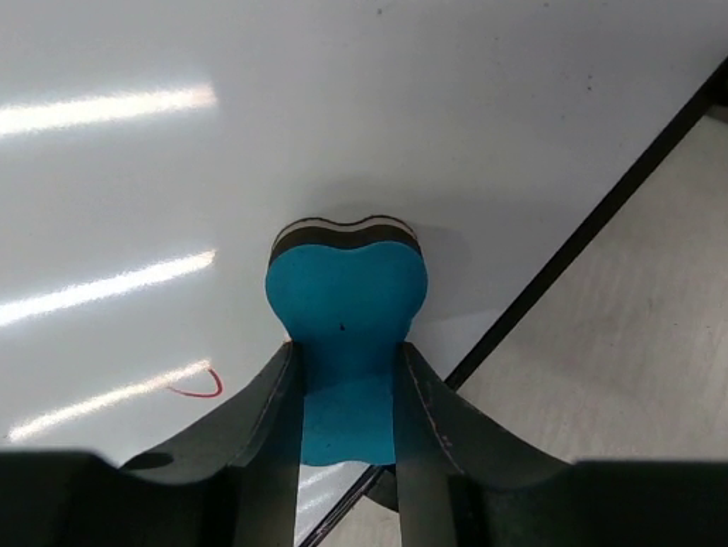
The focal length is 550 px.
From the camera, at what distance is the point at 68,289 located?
0.158 metres

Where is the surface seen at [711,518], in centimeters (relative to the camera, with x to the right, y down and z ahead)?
(2.1, 1.5, 3.2)

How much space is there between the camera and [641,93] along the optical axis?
142mm

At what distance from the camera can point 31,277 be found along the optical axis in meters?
0.156

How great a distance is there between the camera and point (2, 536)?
0.031 m

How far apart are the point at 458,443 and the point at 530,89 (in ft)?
0.318

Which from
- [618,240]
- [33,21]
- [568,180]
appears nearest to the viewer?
[33,21]

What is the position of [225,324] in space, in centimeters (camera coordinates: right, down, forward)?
(-4.2, 1.5, 16.6)

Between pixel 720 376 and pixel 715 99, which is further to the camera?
pixel 720 376

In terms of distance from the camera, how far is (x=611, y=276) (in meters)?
0.176

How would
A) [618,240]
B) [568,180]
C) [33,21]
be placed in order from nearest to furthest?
[33,21] → [568,180] → [618,240]

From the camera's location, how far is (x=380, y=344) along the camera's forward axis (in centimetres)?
14.7

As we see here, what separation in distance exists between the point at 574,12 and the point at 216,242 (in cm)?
10.8

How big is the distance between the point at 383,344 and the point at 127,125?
8.6cm

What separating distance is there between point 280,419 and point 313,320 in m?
0.047

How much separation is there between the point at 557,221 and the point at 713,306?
55 millimetres

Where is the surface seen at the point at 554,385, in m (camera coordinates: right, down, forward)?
(0.064, 0.037, 0.185)

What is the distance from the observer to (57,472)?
0.033 metres

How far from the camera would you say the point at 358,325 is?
143 mm

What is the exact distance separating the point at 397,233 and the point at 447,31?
5.0 centimetres

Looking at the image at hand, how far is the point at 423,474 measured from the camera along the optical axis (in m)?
0.077

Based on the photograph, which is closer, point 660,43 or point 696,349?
point 660,43

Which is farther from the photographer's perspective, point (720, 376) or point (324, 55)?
point (720, 376)
